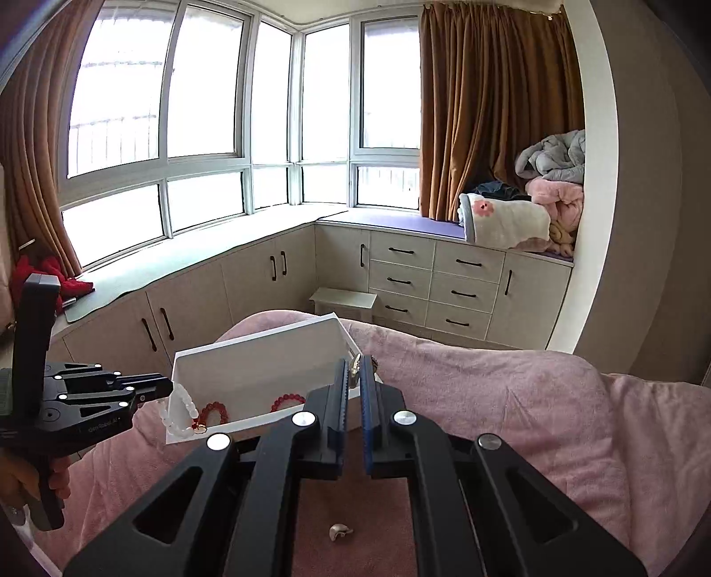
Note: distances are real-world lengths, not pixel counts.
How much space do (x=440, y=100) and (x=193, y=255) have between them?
1.661 m

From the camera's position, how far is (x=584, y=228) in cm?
89.4

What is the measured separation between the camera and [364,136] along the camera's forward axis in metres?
1.825

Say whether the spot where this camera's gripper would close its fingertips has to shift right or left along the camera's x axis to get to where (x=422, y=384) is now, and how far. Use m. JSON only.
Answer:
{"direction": "right", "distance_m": 0.113}

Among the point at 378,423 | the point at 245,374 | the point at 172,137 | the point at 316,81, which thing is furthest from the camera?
the point at 316,81

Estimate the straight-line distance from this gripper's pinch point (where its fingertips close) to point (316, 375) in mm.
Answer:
369

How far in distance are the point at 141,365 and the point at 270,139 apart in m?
1.892

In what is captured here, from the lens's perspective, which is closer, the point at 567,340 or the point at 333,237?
the point at 567,340

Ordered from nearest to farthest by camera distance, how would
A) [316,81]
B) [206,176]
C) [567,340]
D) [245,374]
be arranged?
[245,374] < [567,340] < [206,176] < [316,81]

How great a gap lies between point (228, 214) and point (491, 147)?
1.791 m

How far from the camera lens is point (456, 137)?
1346 millimetres

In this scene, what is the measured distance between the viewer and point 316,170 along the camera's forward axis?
2.132 meters

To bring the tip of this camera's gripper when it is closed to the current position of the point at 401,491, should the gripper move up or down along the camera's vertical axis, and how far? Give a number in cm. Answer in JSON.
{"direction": "down", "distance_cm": 21.4}

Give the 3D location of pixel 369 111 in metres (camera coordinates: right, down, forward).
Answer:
(0.109, -1.387, 1.726)

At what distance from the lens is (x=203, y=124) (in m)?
1.297

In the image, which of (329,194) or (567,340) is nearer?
(567,340)

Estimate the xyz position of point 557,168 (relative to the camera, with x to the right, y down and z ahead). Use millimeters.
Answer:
(993, -625, 964)

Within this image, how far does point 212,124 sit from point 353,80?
109.0 cm

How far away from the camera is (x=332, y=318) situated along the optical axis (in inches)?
18.05

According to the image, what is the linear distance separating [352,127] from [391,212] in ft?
2.456

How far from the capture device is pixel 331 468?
0.065 m

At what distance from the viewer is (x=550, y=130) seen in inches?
45.75

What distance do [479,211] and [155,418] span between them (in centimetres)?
136.3

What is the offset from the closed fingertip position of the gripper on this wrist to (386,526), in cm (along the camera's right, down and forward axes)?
(3.6, 23.9, 10.7)

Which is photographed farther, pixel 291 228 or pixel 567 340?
pixel 291 228

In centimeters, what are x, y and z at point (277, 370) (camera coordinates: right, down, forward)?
(-13.9, 13.4, 45.7)

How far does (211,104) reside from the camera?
50.64 inches
